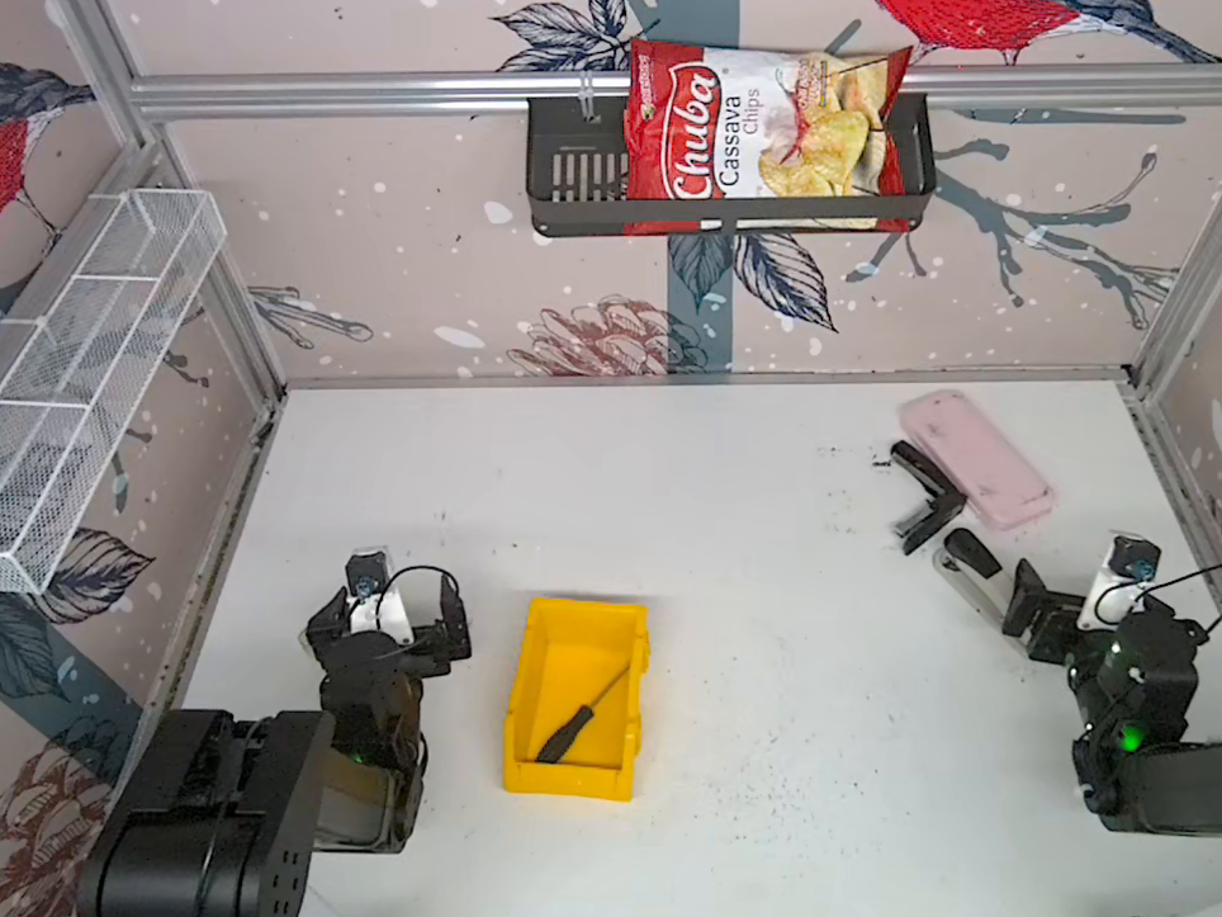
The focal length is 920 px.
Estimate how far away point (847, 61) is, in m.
0.859
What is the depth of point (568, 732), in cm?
91.2
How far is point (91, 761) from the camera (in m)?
0.903
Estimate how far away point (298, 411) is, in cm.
123.1
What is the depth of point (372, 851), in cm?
67.3
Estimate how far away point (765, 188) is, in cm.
89.5
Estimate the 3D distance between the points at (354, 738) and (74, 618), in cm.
37.4
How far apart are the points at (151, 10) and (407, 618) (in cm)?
64.8
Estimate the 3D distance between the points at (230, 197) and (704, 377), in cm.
62.7
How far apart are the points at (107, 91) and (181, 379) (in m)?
0.321
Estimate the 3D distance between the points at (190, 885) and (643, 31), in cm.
83.4
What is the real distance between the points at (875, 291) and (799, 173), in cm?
32.8
